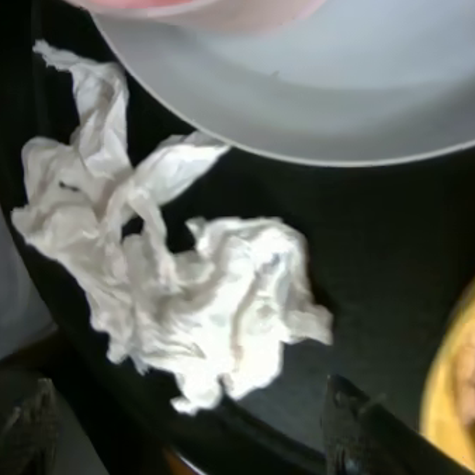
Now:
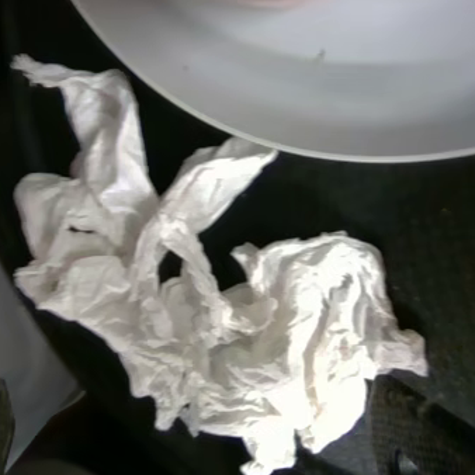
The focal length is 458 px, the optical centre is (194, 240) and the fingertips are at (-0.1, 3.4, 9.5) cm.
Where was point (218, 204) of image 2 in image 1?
[180, 182]
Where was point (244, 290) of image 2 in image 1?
[191, 253]
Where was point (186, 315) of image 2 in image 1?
[141, 266]
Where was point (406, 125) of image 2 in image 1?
[332, 138]
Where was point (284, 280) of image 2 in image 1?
[223, 248]
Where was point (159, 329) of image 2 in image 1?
[116, 270]
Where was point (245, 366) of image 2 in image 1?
[182, 313]
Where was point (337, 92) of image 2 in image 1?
[285, 105]
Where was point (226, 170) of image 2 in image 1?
[188, 154]
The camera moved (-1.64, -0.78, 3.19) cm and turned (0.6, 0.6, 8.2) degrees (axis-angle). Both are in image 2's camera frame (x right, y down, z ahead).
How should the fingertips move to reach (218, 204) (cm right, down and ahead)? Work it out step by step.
Same point in image 1: (180, 182)
Lens distortion: small
Without the rotation = (180, 182) rotated by (-0.6, -0.6, -8.2) degrees = (167, 190)
Disparity in x = 167 - 218 = -51 px
Pixels from centre = 167 - 194 = -27 px
Depth = (focal length * move right - pixels from centre * move ahead) / disparity = (458 * (-1.64) - (-27) * 3.19) / (-51) = (-751.12 - (-86.13)) / (-51) = -664.99 / (-51) = 13.0 cm
Right of the camera = (x - centre x) * depth / focal length = (218 - 194) * 13.0 / 458 = 0.7 cm
Down from the camera = (y - centre y) * depth / focal length = (204 - 240) * 13.0 / 458 = -1.0 cm
From the fingertips = (right, down, depth) - fingertips = (0.7, -1.0, 13.0) - (-0.1, 3.4, 9.5) = (0.8, -4.4, 3.5) cm
Between the fingers? no
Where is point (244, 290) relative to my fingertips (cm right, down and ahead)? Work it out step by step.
Same point in image 1: (191, 253)
Lens distortion: small
Without the rotation = (191, 253) rotated by (-0.6, -0.6, -8.2) degrees = (188, 258)
Disparity in x = 188 - 244 = -56 px
Pixels from centre = 188 - 194 = -6 px
Depth = (focal length * move right - pixels from centre * move ahead) / disparity = (458 * (-1.64) - (-6) * 3.19) / (-56) = (-751.12 - (-19.14)) / (-56) = -731.98 / (-56) = 13.1 cm
Right of the camera = (x - centre x) * depth / focal length = (244 - 194) * 13.1 / 458 = 1.4 cm
Down from the camera = (y - centre y) * depth / focal length = (290 - 240) * 13.1 / 458 = 1.4 cm
From the fingertips = (right, down, depth) - fingertips = (1.4, 1.4, 13.1) - (-0.1, 3.4, 9.5) = (1.5, -2.0, 3.6) cm
Between the fingers? no
